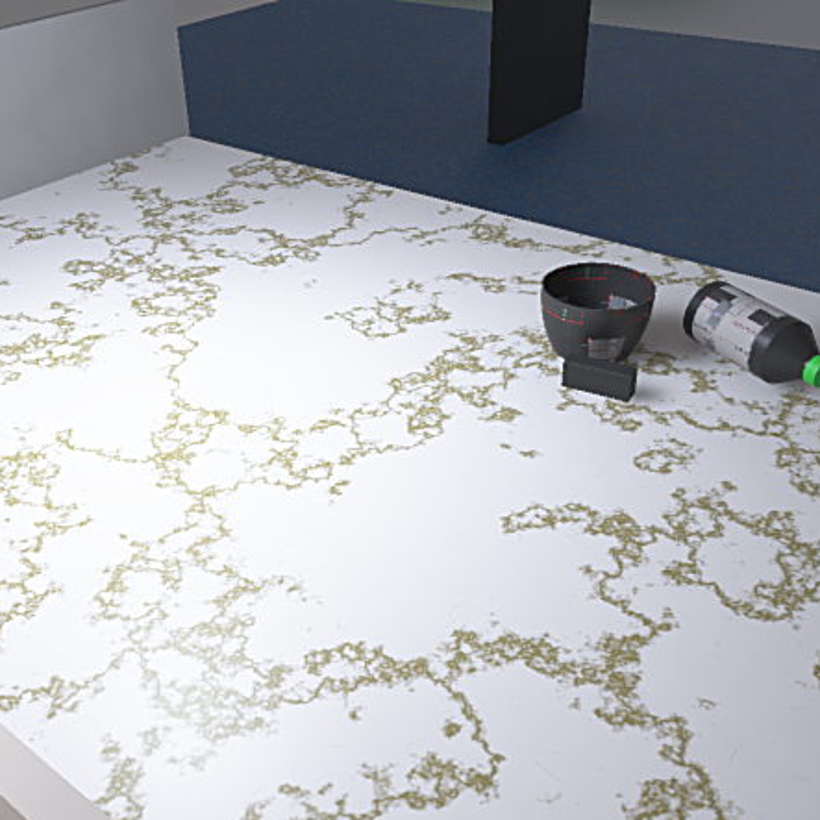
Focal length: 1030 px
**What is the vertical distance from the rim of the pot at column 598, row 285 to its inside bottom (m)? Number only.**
0.067

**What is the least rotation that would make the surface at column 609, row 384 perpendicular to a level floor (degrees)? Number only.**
1

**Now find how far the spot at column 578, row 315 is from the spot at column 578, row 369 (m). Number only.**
0.057

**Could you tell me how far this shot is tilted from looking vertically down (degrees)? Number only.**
58

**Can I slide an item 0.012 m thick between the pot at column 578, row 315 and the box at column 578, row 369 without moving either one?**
Yes.

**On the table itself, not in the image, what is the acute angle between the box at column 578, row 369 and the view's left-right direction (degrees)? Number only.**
28

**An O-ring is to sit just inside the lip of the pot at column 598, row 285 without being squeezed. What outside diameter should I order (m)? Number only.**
0.116

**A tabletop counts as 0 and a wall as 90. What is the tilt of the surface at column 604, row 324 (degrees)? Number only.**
86

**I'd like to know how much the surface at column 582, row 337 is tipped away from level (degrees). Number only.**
79

